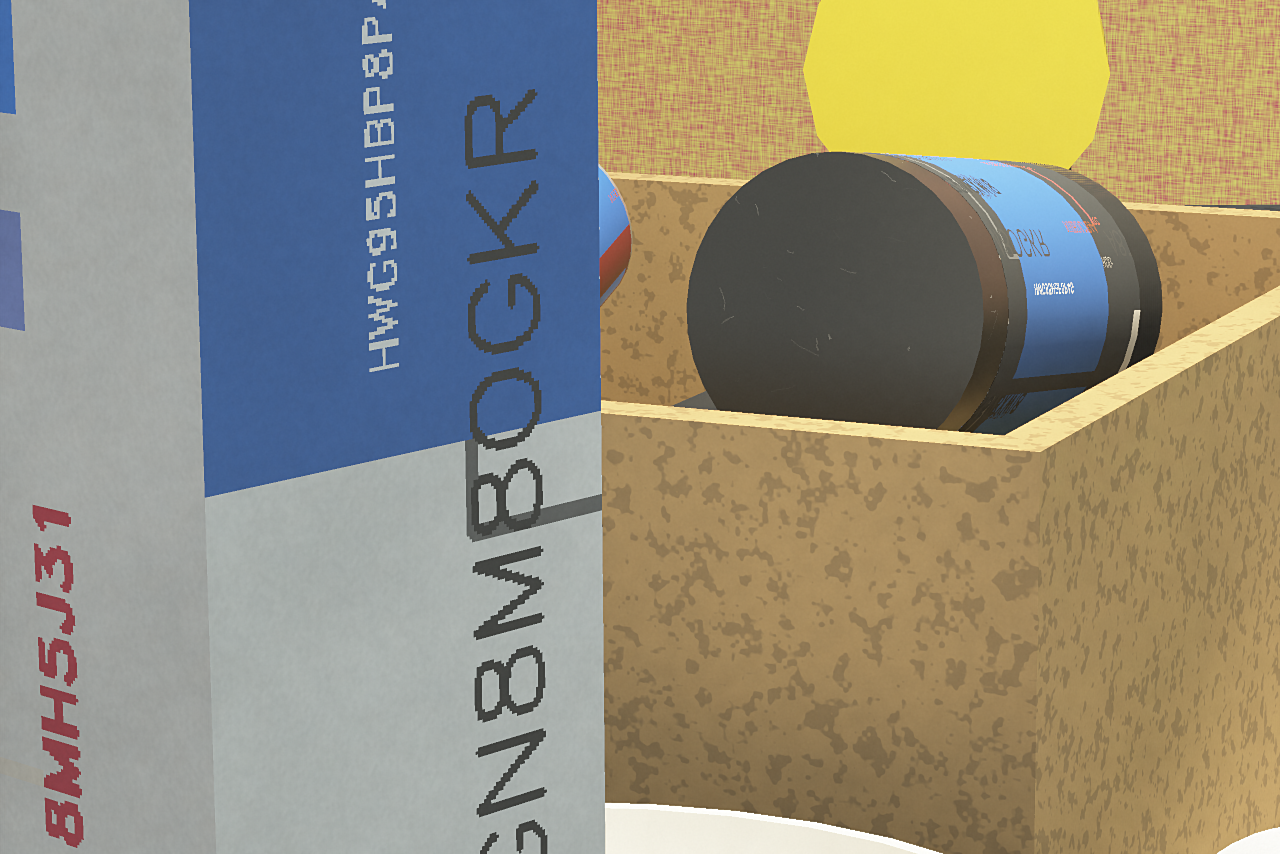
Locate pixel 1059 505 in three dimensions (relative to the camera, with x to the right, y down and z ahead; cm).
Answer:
(7.7, 1.4, 68.7)

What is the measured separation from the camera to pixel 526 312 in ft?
1.362

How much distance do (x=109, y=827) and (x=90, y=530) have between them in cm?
3.3

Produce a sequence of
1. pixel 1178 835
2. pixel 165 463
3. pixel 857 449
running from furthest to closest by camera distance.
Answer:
1. pixel 1178 835
2. pixel 857 449
3. pixel 165 463

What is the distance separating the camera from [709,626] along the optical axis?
71.1 cm

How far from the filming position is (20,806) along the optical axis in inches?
16.31

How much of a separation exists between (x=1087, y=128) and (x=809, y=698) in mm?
511

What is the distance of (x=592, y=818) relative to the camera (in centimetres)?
43.4

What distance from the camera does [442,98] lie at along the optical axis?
40.1 centimetres

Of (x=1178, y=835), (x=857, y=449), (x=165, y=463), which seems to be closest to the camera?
(x=165, y=463)

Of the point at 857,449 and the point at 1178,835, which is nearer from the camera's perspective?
the point at 857,449

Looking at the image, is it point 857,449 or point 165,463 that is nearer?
point 165,463

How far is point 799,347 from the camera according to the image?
2.561ft

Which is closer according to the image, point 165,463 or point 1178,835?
point 165,463

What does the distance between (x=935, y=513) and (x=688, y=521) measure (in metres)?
0.050

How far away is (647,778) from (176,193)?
0.359 meters

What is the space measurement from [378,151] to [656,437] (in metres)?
0.316

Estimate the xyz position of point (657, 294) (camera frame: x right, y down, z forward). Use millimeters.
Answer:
(5, -36, 1027)

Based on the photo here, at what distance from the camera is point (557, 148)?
1.362ft

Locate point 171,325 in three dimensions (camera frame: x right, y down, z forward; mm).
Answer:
(-48, -10, 383)

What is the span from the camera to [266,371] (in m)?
0.388

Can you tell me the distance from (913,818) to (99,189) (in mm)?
344

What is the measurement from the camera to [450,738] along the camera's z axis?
1.363ft
